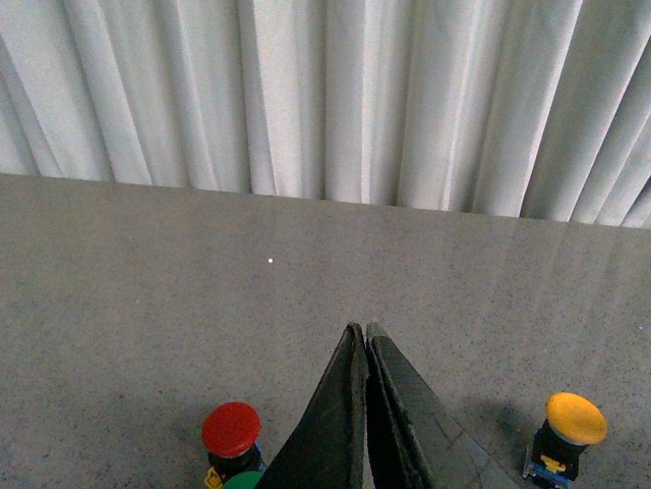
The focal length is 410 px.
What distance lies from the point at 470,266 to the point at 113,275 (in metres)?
0.482

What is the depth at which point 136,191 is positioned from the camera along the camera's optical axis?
784mm

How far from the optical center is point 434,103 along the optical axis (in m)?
0.608

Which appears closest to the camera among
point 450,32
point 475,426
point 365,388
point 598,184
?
point 365,388

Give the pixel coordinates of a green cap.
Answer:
(245,479)

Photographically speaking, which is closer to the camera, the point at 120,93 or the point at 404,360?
the point at 404,360

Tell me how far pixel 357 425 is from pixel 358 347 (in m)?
0.024

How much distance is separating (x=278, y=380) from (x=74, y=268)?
34.9 centimetres

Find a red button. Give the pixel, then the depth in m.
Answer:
[230, 438], 0.255 m

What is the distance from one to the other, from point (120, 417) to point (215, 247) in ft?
0.963

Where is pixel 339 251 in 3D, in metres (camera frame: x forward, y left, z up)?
(0.595, -0.021, -0.001)

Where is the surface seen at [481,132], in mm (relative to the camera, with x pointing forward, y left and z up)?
(653, -253, 190)

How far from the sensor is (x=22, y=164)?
809mm

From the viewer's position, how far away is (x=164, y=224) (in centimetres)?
66.4

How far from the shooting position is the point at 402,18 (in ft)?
1.890

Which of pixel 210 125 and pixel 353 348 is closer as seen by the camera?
pixel 353 348

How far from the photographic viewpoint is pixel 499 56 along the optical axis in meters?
0.582

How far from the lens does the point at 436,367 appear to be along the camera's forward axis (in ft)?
1.315

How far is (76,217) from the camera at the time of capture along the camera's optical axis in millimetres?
682
